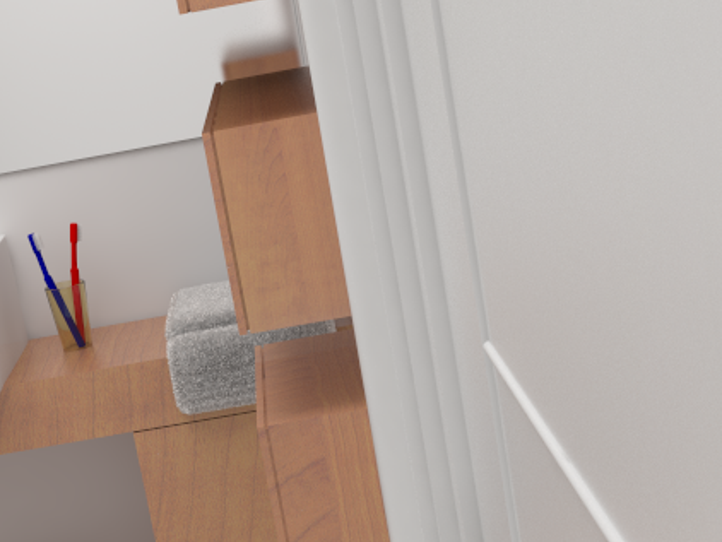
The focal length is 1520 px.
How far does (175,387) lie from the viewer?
261 centimetres

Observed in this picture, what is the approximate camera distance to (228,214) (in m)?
1.78

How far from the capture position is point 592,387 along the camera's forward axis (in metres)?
0.46

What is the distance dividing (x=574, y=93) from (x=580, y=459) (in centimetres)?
14

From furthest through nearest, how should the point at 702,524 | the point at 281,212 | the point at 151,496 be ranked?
the point at 151,496 → the point at 281,212 → the point at 702,524

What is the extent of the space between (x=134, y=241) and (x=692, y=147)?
269 centimetres

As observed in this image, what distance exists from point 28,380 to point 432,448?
6.04 ft

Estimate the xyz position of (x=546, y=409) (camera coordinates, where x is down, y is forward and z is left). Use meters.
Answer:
(0.05, 0.56, -0.07)

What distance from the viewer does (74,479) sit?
9.94 feet

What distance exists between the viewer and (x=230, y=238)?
1.79 m

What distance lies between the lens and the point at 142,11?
2.86 meters

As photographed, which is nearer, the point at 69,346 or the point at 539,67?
the point at 539,67

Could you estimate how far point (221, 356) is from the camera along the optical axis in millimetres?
2606

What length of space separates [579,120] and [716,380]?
4.5 inches

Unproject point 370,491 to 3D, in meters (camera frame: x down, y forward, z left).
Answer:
(0.27, 1.85, -0.01)

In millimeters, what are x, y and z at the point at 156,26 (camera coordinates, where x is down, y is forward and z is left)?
(-462, 2867, 387)

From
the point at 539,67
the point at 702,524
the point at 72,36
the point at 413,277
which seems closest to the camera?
the point at 702,524

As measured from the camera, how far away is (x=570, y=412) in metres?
0.51

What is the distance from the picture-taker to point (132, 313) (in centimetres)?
297

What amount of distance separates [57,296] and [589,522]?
2.35 m

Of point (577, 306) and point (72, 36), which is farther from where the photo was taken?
point (72, 36)

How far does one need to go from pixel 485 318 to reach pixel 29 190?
7.62ft

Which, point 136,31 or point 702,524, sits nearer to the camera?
point 702,524
